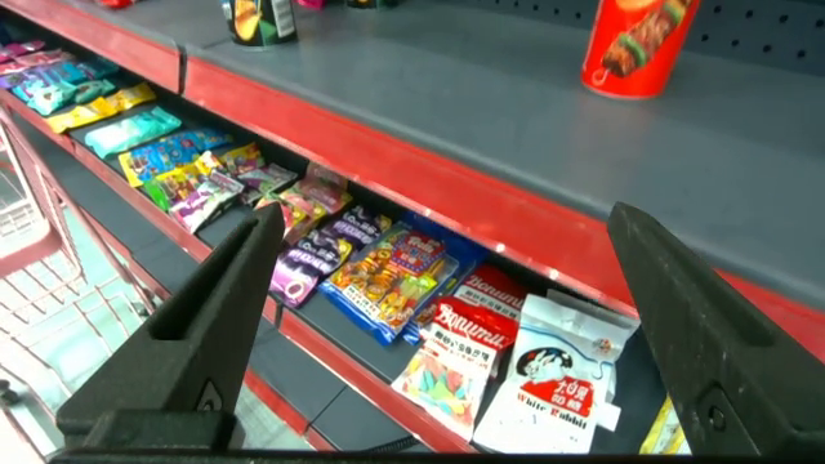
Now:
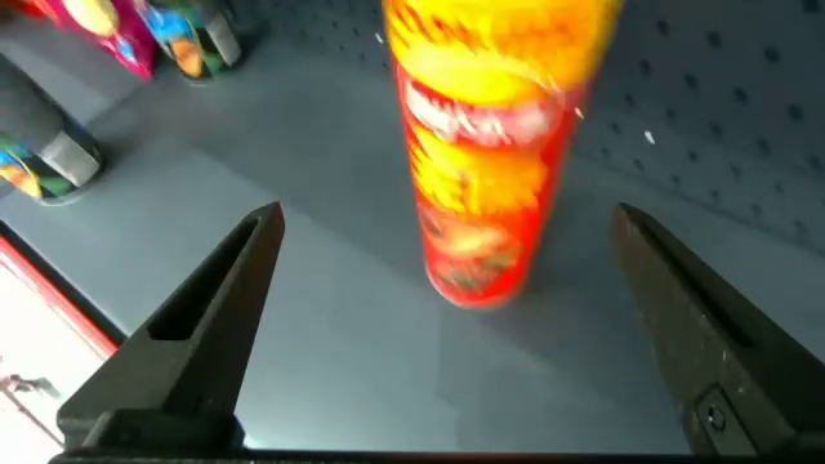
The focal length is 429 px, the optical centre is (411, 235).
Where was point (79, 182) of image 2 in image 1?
[281, 35]
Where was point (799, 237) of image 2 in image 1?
out of view
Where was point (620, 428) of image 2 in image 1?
[773, 153]
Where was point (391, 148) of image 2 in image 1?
[527, 42]
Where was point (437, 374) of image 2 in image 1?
[612, 126]
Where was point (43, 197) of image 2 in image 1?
[250, 41]
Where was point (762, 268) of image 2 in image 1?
out of view
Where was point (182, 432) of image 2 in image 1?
on the gripper
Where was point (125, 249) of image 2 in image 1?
[324, 68]
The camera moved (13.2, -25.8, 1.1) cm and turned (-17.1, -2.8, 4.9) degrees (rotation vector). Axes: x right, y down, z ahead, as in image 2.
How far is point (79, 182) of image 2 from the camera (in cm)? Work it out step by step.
In image 1: (281, 35)
Lens distortion: small
Without the rotation = (281, 35) rotated by (17.1, 2.8, -4.9) degrees = (253, -132)
Parallax in y = -132 − 182 = -314 px
Pixels from centre = -132 − 235 = -367 px
Depth = (focal length × move down − pixels from centre × move ahead) ÷ parallax = (429 × (-25.8) − (-367) × 1.1) ÷ (-314) = (-11068.2 − (-403.7)) ÷ (-314) = -10664.5 ÷ (-314) = 34.0 cm
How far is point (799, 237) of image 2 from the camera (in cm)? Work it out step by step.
In image 1: out of view, so can't triangulate
Depth by eye ≈ 27.2 cm
